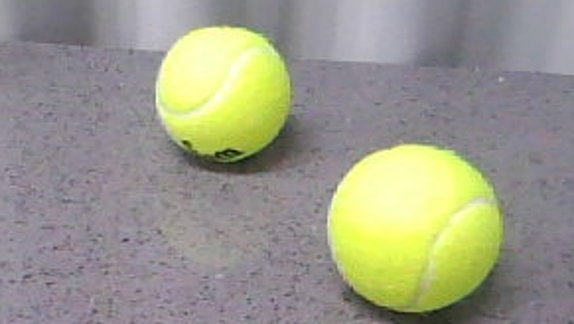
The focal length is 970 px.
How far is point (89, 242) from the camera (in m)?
0.43
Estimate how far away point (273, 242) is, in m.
0.44
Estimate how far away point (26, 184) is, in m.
0.47
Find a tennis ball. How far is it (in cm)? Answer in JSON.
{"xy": [413, 214], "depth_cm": 36.1}
